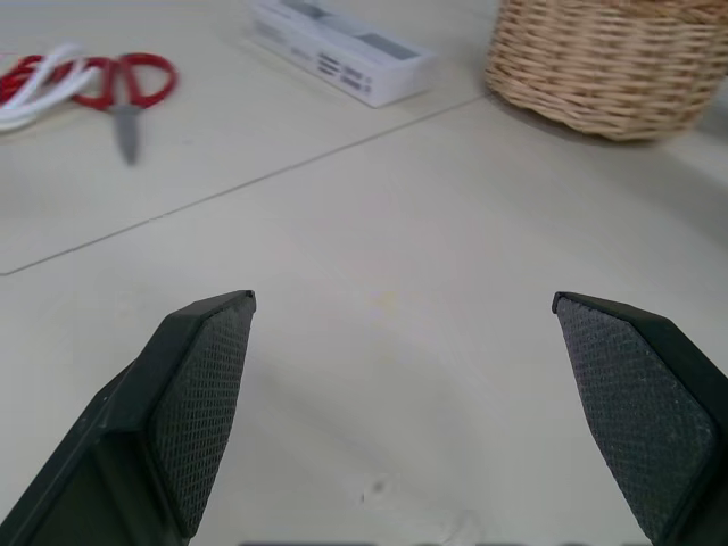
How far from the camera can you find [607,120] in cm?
35.2

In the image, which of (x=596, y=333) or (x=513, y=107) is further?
(x=513, y=107)

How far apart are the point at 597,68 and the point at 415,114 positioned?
0.141m

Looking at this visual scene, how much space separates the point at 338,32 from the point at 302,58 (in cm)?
4.0

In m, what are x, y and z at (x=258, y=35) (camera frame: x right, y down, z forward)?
(-0.105, -0.238, 0.442)

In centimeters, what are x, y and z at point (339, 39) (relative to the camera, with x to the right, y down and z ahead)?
(-2.2, -20.6, 38.8)

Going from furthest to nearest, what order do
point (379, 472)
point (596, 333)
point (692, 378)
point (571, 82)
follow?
point (571, 82) → point (379, 472) → point (596, 333) → point (692, 378)

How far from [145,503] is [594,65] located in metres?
0.393

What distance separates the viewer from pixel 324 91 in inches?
15.10

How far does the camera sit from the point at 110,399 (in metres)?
0.061

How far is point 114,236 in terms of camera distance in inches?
9.23

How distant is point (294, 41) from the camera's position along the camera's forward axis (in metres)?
0.406

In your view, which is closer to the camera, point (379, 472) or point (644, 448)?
point (644, 448)

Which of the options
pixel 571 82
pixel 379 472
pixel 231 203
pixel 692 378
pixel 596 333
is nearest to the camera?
pixel 692 378

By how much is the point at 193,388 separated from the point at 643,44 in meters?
0.386

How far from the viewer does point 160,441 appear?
6.0 centimetres

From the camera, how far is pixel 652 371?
68mm

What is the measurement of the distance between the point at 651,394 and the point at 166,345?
0.076 metres

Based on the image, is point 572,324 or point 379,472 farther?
point 379,472

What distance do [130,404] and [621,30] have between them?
15.36 inches

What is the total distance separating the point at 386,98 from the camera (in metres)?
0.370

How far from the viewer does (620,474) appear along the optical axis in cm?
7.8

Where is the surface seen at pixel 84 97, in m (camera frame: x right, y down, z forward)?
(-0.207, -0.132, 0.328)
